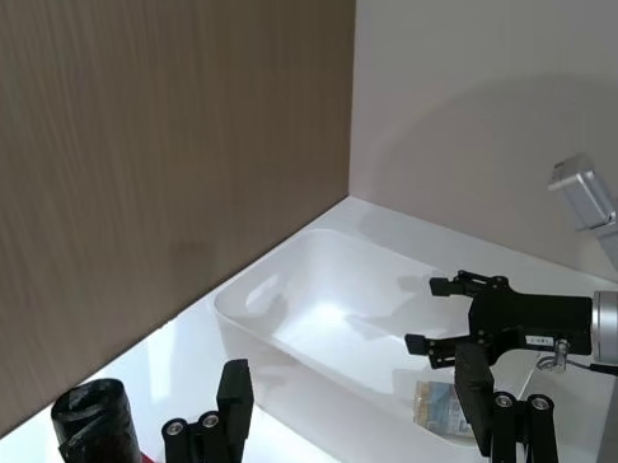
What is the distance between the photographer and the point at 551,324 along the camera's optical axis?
393mm

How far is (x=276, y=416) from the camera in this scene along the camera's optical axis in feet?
1.742

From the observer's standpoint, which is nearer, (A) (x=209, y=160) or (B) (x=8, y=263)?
(B) (x=8, y=263)

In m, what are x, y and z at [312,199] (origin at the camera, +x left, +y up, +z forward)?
(-0.006, 0.055, 0.851)

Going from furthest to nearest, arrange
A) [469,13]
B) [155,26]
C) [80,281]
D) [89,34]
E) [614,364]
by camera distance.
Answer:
[469,13] > [80,281] > [155,26] > [89,34] > [614,364]

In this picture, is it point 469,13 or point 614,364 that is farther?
point 469,13

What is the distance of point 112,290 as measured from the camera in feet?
1.891

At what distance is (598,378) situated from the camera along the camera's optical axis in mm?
571

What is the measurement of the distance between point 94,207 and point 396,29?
0.499 m

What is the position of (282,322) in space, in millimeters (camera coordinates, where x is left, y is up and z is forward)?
(32, -112, 632)

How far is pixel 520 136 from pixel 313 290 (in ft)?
1.198

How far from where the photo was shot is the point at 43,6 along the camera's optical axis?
1.362ft

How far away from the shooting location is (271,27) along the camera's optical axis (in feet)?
2.075

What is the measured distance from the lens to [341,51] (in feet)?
2.540

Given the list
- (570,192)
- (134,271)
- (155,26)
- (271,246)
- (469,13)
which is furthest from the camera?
(271,246)

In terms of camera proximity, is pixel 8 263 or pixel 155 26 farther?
pixel 155 26

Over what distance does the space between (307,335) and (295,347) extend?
25mm

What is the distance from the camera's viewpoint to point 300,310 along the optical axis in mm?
652

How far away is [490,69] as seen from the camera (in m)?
0.679

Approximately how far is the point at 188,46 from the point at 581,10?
1.549 ft

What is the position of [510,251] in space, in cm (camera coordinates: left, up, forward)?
(-32.0, -3.1, 78.4)

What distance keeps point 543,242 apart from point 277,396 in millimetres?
478

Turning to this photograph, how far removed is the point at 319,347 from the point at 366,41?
47.8cm
